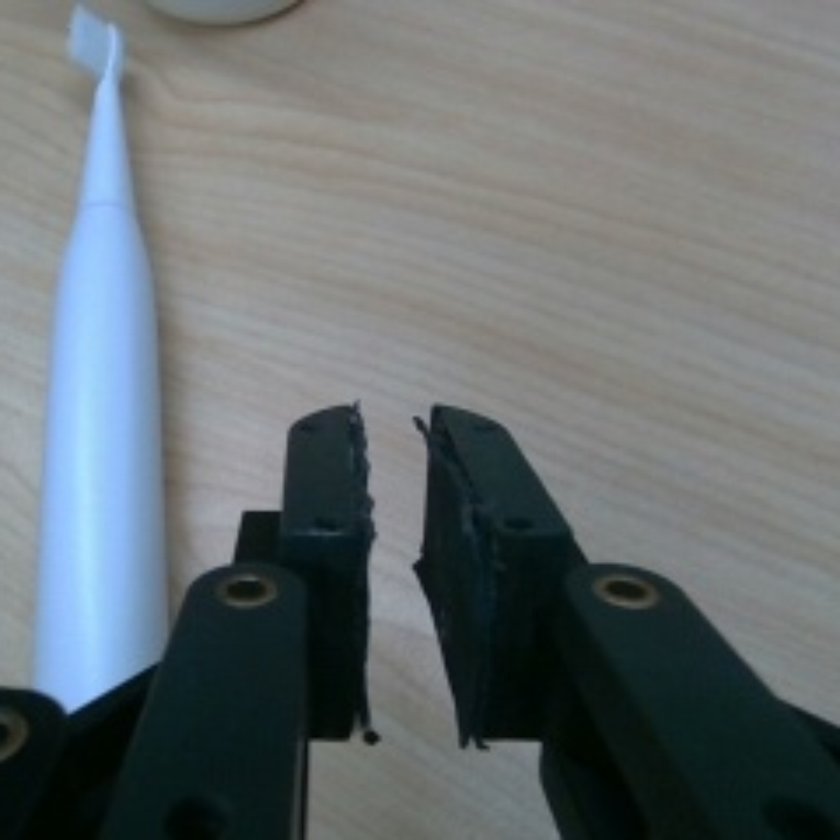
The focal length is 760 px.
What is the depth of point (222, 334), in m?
0.19
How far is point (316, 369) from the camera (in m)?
0.18
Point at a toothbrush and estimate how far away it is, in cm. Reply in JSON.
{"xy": [103, 568], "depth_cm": 15.2}
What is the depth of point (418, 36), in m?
0.24
